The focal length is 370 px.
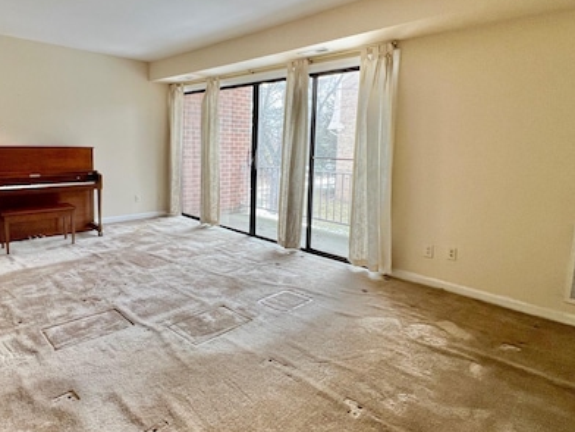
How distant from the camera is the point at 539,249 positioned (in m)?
2.88

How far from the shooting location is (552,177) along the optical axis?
2.76 meters

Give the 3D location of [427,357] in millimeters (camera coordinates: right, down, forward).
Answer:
(783, 798, 2267)

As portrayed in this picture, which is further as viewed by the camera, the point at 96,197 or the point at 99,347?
the point at 96,197

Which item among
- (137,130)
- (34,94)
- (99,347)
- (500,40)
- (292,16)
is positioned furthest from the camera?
(137,130)

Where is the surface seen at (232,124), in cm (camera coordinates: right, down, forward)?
(-88, -143, 546)

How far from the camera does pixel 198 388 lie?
183 centimetres

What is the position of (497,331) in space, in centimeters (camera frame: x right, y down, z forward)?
(136, 74, 264)

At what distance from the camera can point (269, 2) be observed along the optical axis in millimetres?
2966

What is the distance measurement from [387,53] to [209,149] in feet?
8.91

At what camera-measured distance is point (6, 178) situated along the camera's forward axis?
3.64 metres

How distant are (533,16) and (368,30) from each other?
3.62ft

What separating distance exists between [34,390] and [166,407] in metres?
0.67

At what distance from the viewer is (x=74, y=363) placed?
1.93m

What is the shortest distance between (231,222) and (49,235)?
96.8 inches

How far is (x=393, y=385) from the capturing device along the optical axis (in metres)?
1.99

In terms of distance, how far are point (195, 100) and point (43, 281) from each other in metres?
3.66

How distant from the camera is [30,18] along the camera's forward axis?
10.8 ft

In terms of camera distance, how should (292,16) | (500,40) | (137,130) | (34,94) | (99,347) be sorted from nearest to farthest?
1. (99,347)
2. (500,40)
3. (292,16)
4. (34,94)
5. (137,130)

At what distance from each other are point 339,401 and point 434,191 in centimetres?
208

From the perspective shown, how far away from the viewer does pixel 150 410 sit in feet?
5.44

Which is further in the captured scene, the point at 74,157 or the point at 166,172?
the point at 166,172
